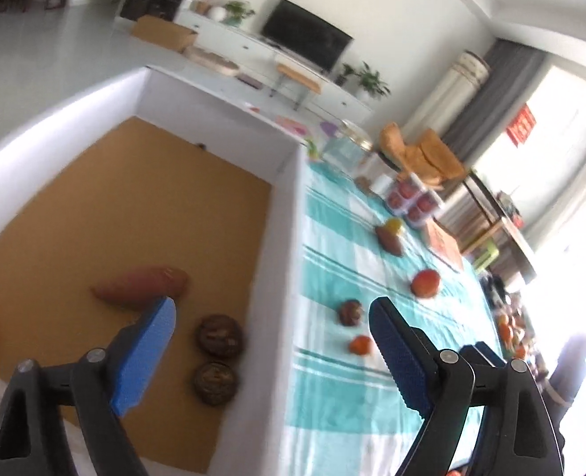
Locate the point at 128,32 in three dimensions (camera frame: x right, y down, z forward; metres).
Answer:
(-1.692, -2.174, 1.897)

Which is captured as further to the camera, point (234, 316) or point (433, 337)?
point (433, 337)

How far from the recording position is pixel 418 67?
234.3 cm

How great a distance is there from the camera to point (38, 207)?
19.9cm

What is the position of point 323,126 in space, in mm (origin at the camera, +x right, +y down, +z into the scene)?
(315, -1094, 2548)

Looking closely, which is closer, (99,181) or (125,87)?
(99,181)

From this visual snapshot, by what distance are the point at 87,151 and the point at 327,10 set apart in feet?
9.376

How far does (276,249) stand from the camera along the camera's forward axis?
287 mm

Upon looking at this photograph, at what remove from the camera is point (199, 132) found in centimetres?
40.6

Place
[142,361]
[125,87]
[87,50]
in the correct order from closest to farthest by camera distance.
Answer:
[142,361], [125,87], [87,50]

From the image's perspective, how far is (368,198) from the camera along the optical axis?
27.24 inches

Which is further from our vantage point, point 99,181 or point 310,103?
point 310,103

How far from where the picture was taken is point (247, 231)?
36.7 centimetres

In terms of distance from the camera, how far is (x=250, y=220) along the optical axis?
15.05 inches

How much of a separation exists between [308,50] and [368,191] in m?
2.423

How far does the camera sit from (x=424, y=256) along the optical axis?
2.221ft

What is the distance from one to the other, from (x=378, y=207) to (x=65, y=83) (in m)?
1.846

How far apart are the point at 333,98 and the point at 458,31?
177.8cm

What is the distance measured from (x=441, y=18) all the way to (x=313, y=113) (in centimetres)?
192.4

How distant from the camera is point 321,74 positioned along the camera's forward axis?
248.1 cm

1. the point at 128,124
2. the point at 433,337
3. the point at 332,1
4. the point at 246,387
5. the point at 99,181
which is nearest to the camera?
the point at 246,387

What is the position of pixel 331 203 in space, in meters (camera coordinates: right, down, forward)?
(0.080, -0.071, 0.564)

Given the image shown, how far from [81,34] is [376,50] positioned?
300.1 centimetres
